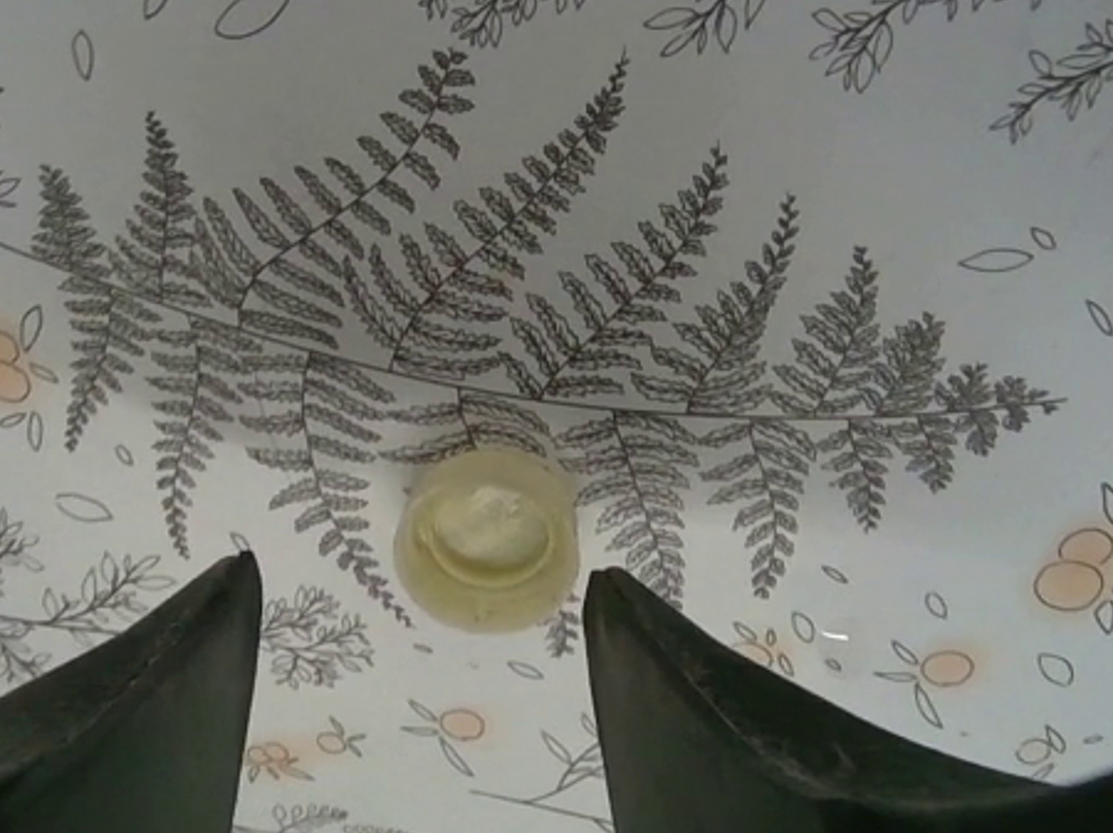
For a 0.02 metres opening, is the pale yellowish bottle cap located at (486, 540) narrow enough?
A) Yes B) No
B
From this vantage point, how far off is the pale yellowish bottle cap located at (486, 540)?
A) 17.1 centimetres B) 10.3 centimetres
A
